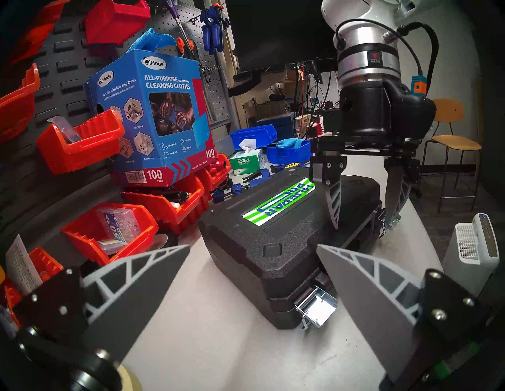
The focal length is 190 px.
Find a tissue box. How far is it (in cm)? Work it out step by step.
Location: (153, 90)
Opposite edges: (132, 50), (174, 182)
Apparent size = √((174 − 132)² + (182 − 50)²) = 139 px
Actual size ≈ 23.5 cm
Distance = focal length × actual size / apparent size = 190 × 23.5 / 139 = 32.1 cm
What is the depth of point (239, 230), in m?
0.26
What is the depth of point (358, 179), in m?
0.32
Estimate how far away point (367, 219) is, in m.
0.25
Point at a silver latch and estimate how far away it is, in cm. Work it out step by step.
Location: (318, 306)
Opposite edges: (304, 298), (325, 320)
Apparent size = √((325 − 304)² + (320 − 298)²) = 30 px
Actual size ≈ 3.1 cm
Distance = focal length × actual size / apparent size = 190 × 3.1 / 30 = 19.6 cm
